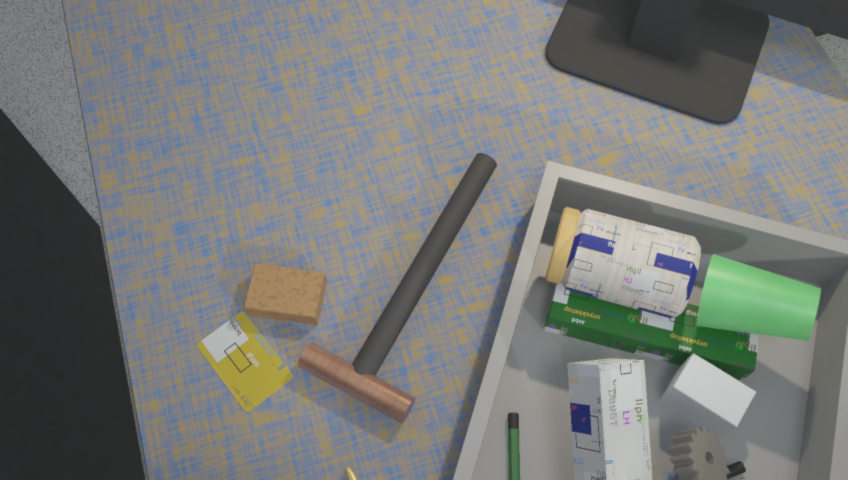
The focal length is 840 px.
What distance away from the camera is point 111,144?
898 mm

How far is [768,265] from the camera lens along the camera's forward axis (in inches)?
31.99

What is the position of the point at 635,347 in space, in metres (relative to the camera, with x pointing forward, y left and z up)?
(0.773, -0.195, -0.099)

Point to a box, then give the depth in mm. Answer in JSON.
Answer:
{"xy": [286, 294], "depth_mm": 797}

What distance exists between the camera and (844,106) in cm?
90.5

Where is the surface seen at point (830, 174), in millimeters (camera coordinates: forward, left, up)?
(870, -421, 68)

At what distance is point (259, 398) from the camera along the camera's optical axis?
0.779 m

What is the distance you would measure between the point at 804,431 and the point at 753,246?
0.566 ft

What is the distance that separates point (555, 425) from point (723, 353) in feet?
0.535

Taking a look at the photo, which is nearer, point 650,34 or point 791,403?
point 791,403

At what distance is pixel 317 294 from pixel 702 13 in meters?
0.538

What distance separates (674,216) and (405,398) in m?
0.302

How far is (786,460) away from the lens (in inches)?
29.39

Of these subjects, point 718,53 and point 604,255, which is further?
point 718,53

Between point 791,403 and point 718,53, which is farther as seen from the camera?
point 718,53

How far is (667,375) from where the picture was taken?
30.72 inches

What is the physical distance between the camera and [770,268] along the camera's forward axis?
2.679 ft

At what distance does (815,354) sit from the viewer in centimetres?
78.1
